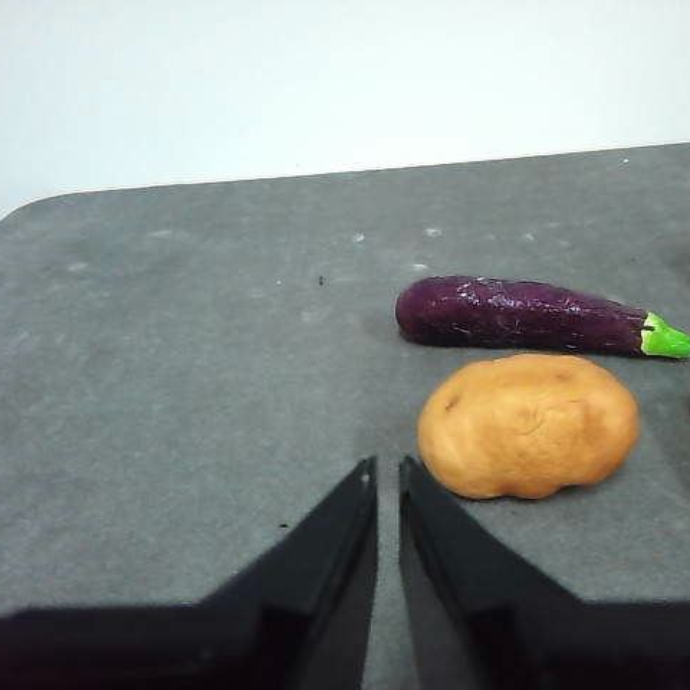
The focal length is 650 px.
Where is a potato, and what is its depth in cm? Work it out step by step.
Location: (522, 424)
Edges: (419, 426), (637, 426)
Size in the image = 637 − 419 = 218 px
Physical size ≈ 9.2 cm
Distance = focal length × physical size ÷ size in the image = 650 × 9.2 ÷ 218 = 27.4 cm
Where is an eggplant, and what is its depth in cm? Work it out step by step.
Location: (442, 309)
Edges: (395, 308), (662, 321)
Size in the image = √((662 − 395)² + (321 − 308)²) = 267 px
Physical size ≈ 15.4 cm
Distance = focal length × physical size ÷ size in the image = 650 × 15.4 ÷ 267 = 37.5 cm
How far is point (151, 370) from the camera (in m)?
0.41
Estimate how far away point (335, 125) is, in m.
0.72
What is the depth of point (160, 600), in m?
0.26
